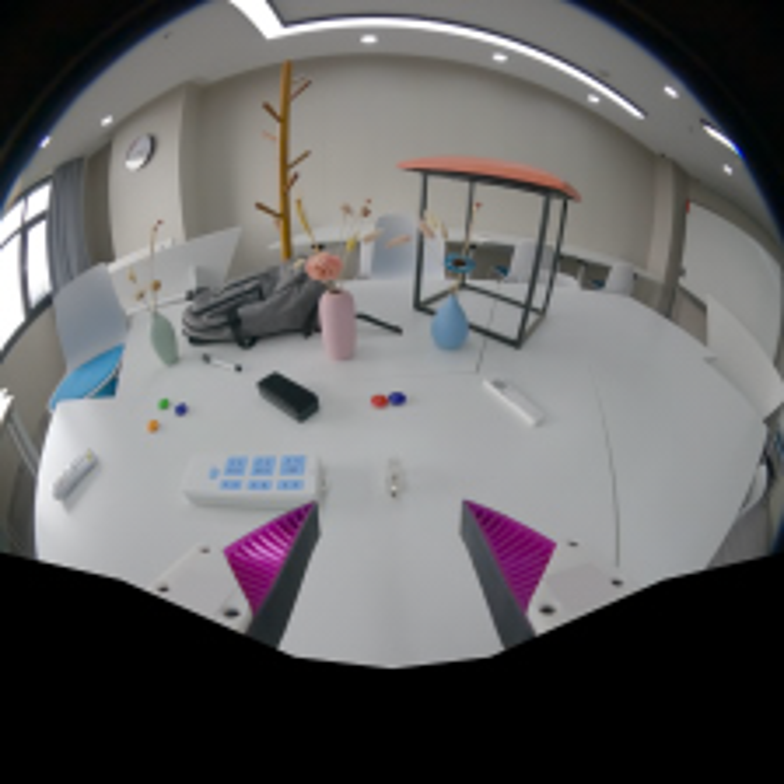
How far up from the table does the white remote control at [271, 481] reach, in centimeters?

I'd say 3.5 cm.

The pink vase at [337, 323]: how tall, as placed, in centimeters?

I'd say 15.3 cm.

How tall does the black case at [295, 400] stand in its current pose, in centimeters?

It stands 3.3 cm high.

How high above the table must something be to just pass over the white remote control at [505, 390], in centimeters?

Its top is 1.6 cm up.

